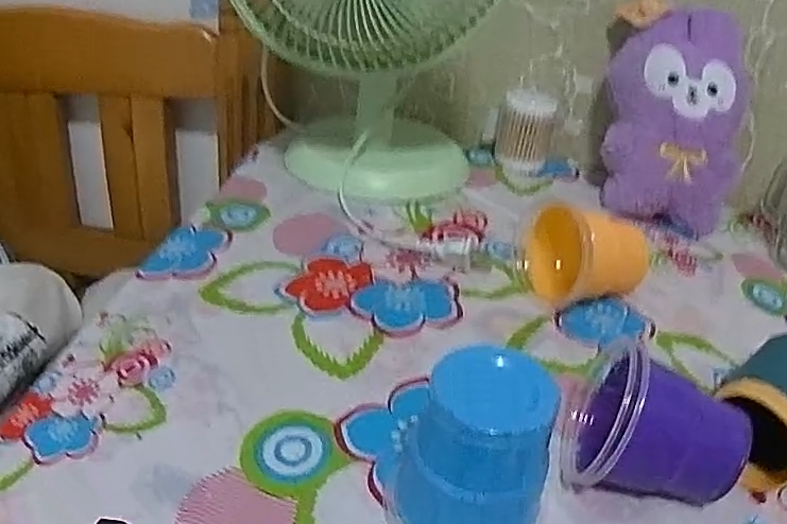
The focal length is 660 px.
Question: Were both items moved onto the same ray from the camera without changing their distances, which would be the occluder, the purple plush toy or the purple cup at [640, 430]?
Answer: the purple cup

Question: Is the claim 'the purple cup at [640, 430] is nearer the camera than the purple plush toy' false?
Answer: no

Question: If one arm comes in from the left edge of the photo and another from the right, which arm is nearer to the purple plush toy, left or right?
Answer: right

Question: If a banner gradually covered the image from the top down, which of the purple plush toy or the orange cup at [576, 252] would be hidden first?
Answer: the purple plush toy

